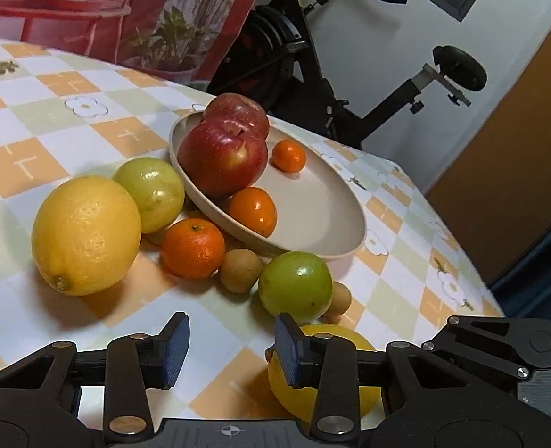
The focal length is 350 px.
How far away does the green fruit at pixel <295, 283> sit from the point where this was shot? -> around 0.201m
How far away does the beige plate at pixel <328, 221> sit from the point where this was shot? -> around 0.339m
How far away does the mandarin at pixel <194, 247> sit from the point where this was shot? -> around 0.193m
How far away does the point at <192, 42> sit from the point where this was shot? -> around 1.041m
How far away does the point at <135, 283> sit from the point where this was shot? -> around 0.186m
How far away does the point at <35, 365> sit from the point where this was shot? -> around 0.072m
